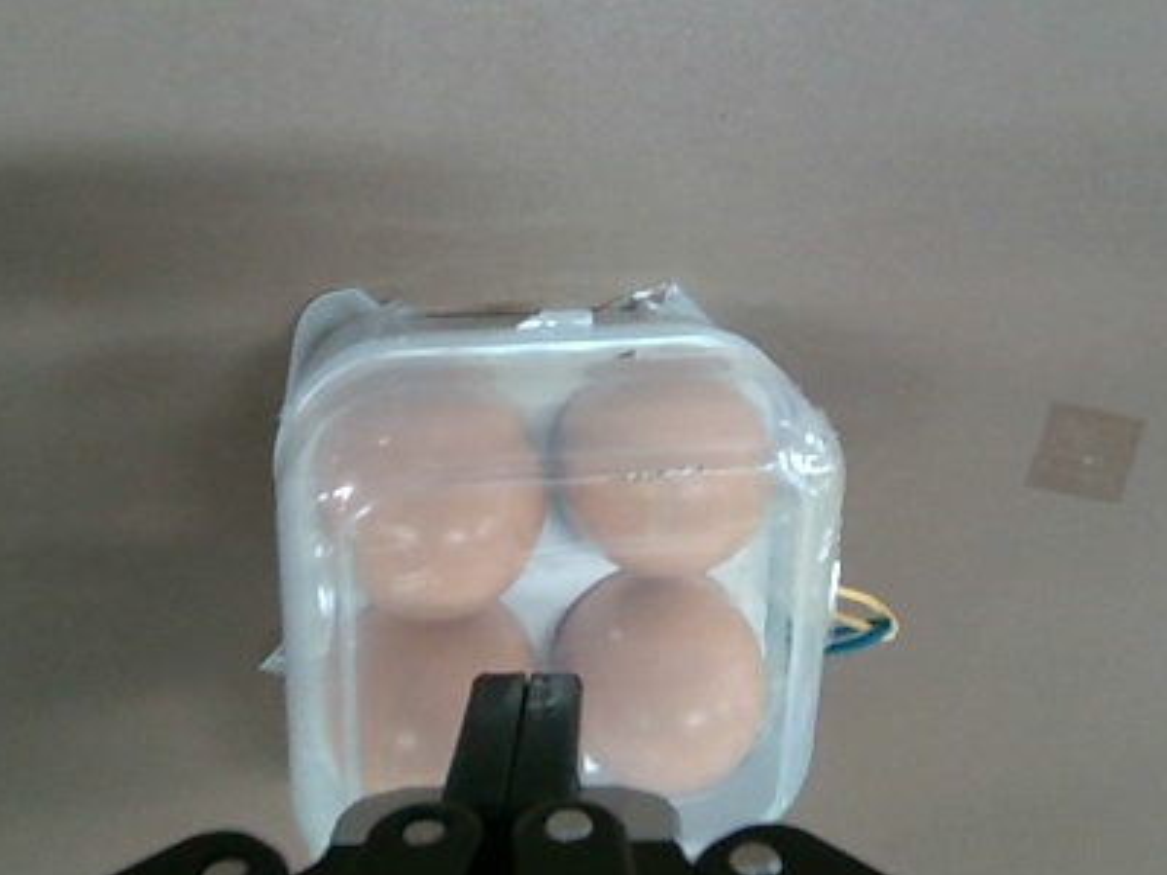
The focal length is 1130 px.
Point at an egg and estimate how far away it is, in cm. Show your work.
Pixel: (663, 447)
Opposite edges: (560, 476), (772, 461)
Span in pixels = √((772 − 560)² + (476 − 461)²) = 213 px
Real span ≈ 3.9 cm
Depth = focal length × real span ÷ span in pixels = 1130 × 3.9 ÷ 213 = 20.7 cm
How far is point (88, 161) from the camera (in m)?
0.220
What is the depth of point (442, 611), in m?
0.202
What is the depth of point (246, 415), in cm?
23.8
